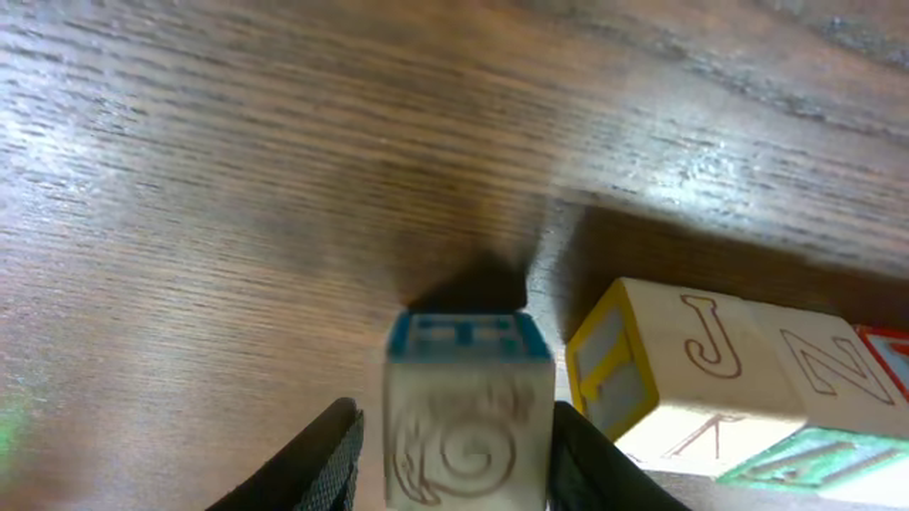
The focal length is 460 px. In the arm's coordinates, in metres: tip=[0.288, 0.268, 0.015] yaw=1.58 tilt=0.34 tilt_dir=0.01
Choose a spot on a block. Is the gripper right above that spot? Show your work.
Block: at (467, 372)
Where the gripper would land: (450, 331)
Offset right in the picture ≈ 0.003 m
Offset up in the picture ≈ 0.023 m (measured in the arm's xy plane; from this camera angle, the point appears below the landing spot)
Picture right, in the arm's axes = (cos(yaw), sin(yaw)) = (cos(1.58), sin(1.58)) = (-0.009, 1.000)
Picture up, in the arm's axes = (-sin(yaw), cos(yaw)) = (-1.000, -0.009)
Move = offset right * picture right + offset up * picture up = 0.003 * (-0.009, 1.000) + 0.023 * (-1.000, -0.009) = (-0.023, 0.003) m
Target = tip + move = (0.288, 0.268) + (-0.023, 0.003) = (0.265, 0.271) m
Length of the move = sqrt((-0.023)^2 + 0.003^2) = 0.023 m
Lined up (within 0.02 m)? 0.023 >= 0.02, so no
